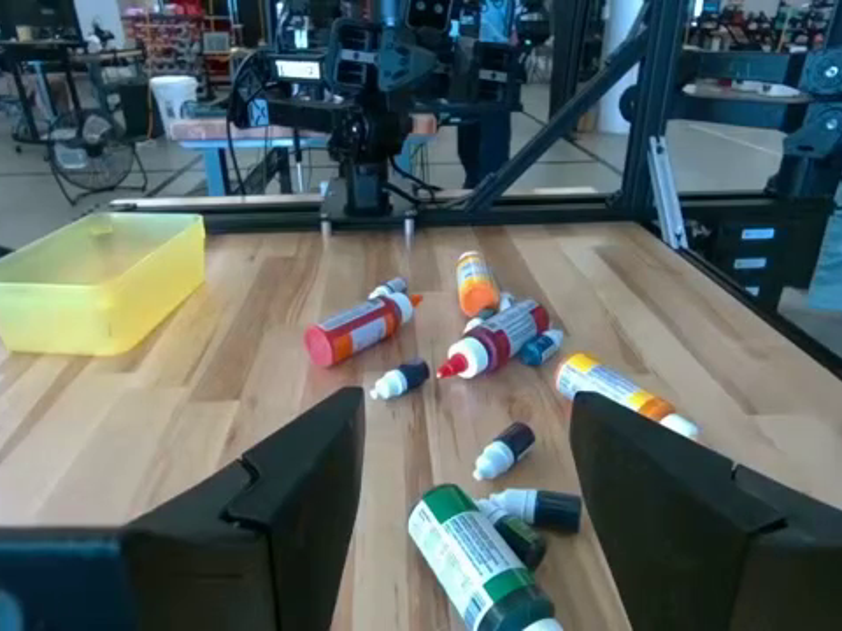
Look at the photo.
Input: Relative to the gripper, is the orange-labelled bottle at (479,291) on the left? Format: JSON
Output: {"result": false}
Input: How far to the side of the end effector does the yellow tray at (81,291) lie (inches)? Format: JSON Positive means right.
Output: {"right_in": -10.8}
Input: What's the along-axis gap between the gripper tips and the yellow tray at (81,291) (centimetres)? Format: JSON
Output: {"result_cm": 31.4}
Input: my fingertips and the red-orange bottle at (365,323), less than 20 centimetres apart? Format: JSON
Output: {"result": false}
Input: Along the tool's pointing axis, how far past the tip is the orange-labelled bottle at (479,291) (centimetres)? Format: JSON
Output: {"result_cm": 39.7}
